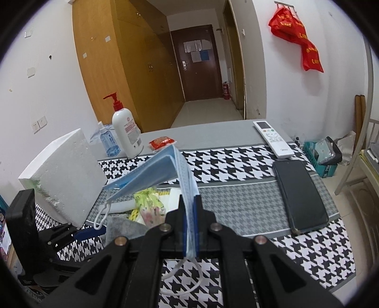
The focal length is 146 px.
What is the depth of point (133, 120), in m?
0.396
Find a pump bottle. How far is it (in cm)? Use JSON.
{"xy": [125, 135], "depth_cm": 37.3}
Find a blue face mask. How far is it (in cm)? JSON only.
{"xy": [166, 170], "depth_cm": 13.0}
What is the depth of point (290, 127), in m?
1.145
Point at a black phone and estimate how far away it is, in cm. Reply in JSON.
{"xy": [301, 194], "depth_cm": 19.4}
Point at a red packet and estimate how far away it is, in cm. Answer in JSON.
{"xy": [162, 142], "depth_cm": 39.8}
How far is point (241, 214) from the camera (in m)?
0.213
